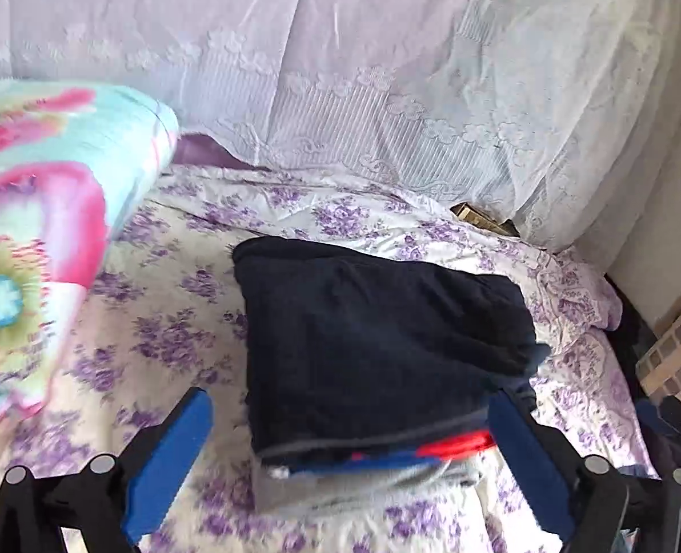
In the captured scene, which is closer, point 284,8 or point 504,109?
point 284,8

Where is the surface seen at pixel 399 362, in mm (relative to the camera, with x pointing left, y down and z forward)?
(-40, 58, 233)

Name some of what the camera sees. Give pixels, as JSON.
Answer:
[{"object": "bright pillow", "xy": [4, 264]}, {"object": "lace-covered pillows", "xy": [352, 64]}]

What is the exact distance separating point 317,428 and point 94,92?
0.472 m

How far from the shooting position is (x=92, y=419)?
0.670ft

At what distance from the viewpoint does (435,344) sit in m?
0.251

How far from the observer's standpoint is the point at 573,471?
0.059 m

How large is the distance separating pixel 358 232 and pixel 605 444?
0.585 metres

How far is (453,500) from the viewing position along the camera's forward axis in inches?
11.20

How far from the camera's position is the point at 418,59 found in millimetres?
427

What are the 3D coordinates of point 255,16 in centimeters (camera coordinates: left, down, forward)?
(11.8, -35.7, 37.2)

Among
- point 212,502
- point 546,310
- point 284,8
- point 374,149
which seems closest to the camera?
point 212,502

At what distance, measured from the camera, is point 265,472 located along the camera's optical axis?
222 millimetres

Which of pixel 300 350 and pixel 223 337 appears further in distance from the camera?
pixel 223 337

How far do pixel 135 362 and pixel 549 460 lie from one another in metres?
0.305

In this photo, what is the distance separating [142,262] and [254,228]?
15.8 centimetres

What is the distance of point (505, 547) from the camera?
0.257 metres

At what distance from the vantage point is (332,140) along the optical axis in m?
0.503
